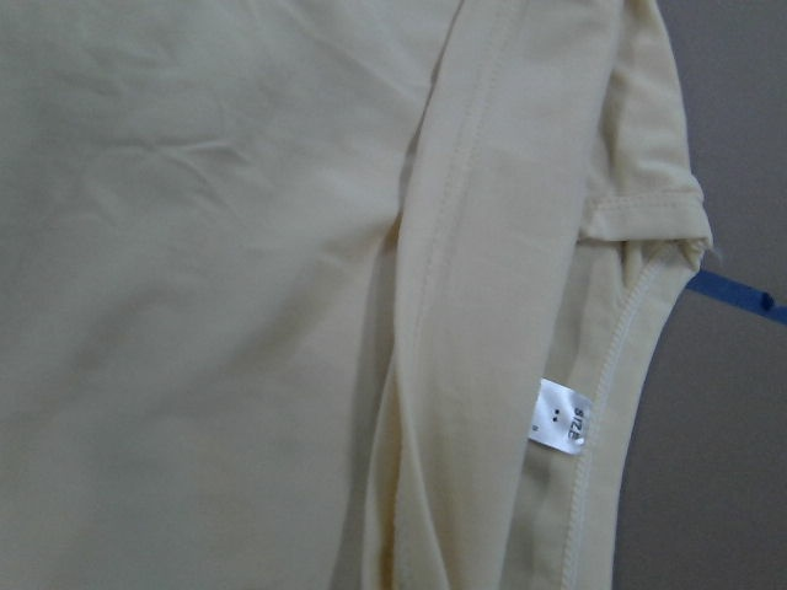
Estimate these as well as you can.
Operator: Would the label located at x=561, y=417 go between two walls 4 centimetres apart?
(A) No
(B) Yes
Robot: B
